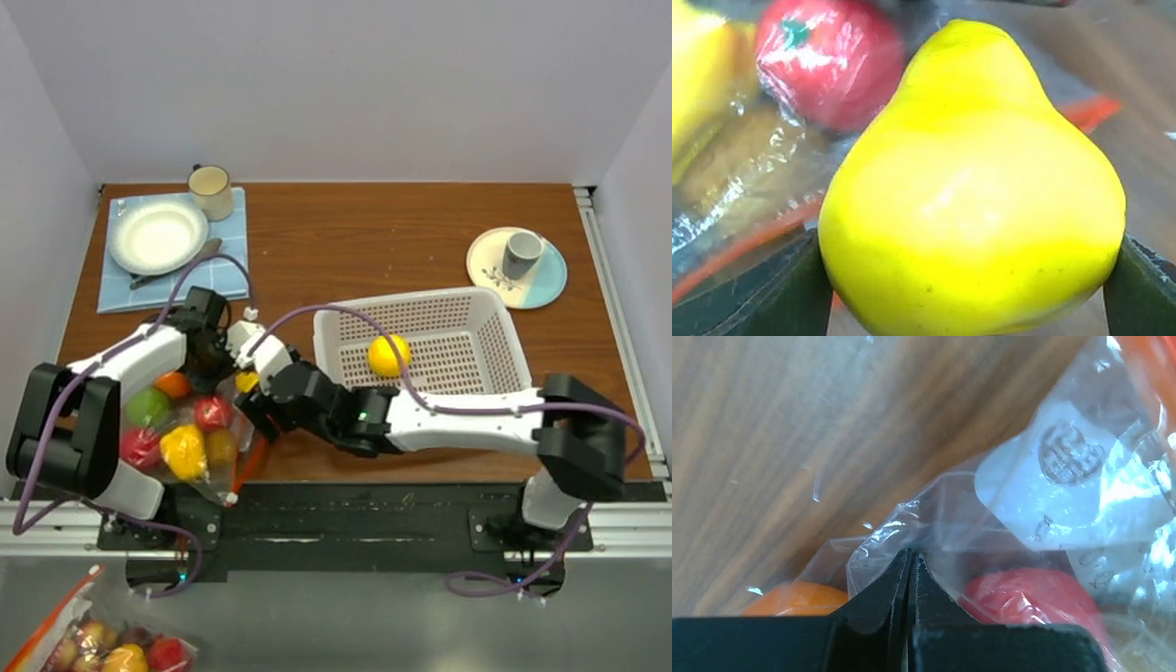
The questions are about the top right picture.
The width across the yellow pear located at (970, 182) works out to 6.5cm.
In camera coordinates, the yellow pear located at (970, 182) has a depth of 11.2cm.
